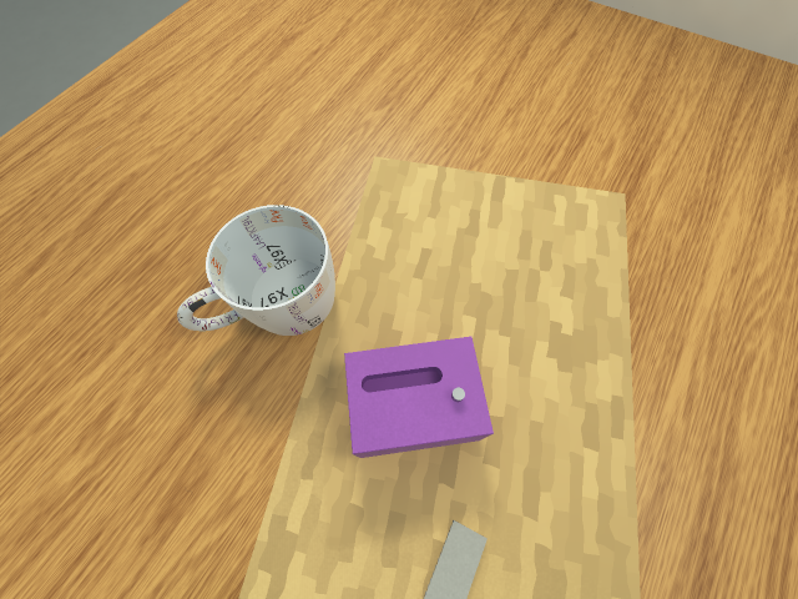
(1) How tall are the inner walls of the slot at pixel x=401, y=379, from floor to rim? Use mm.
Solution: roughly 12 mm
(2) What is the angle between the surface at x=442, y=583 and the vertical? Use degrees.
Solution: roughly 90 degrees
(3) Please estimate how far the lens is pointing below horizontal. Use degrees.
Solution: roughly 65 degrees
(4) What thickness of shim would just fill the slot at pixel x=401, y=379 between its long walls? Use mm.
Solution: roughly 11 mm
